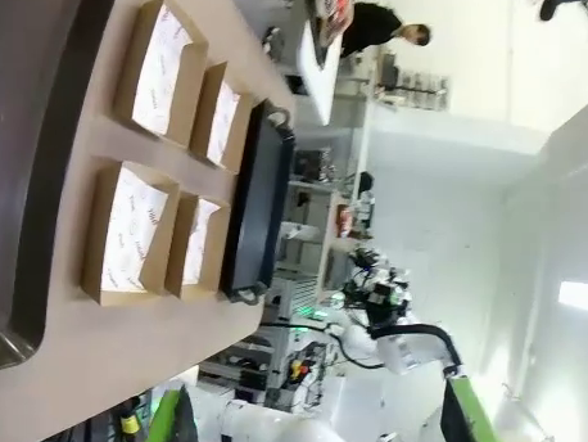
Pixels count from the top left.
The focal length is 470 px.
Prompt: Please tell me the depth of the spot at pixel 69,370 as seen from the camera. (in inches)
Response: 16.6

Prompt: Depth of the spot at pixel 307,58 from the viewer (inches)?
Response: 52.3

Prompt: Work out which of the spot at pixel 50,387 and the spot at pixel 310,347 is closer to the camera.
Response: spot at pixel 50,387

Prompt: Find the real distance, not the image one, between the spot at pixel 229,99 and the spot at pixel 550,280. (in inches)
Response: 138.7

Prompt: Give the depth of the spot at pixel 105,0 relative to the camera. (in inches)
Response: 14.0

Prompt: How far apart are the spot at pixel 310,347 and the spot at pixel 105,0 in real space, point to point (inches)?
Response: 96.0

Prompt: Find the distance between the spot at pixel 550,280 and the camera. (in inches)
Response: 133.8

